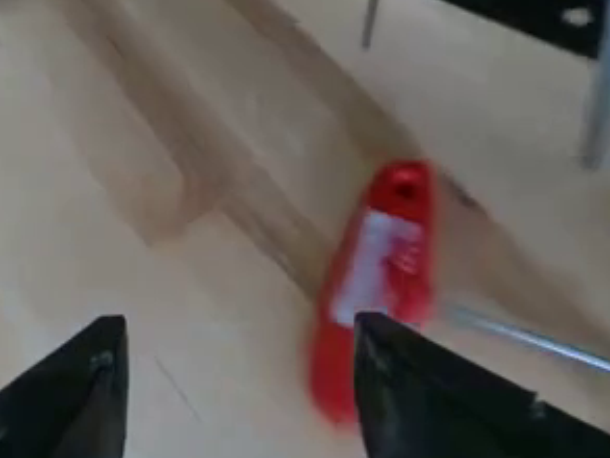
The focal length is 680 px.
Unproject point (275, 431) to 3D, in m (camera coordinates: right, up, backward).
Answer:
(-0.008, -0.052, -0.176)

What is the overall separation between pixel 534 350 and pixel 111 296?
116 mm

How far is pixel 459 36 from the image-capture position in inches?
9.47

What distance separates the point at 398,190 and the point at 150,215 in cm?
7.2

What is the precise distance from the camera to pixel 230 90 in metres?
0.22

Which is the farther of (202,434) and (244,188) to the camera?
(244,188)

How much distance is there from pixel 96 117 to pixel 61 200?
0.03 m

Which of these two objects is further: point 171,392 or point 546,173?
point 546,173

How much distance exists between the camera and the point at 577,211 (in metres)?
0.21

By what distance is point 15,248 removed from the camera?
191mm

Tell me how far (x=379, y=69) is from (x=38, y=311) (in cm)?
13.4

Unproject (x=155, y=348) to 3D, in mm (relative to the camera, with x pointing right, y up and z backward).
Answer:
(-41, -33, -182)

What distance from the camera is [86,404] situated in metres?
0.07

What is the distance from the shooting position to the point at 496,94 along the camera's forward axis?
230 mm

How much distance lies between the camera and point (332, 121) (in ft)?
0.72

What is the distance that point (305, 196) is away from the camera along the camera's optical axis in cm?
20.7

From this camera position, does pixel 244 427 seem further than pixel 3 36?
No

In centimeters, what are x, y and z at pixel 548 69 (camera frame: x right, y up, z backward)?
(7.7, 5.2, -23.6)

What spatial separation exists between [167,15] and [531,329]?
15.5cm

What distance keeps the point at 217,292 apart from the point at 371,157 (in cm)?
6.5

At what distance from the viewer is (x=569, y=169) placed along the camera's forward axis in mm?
219
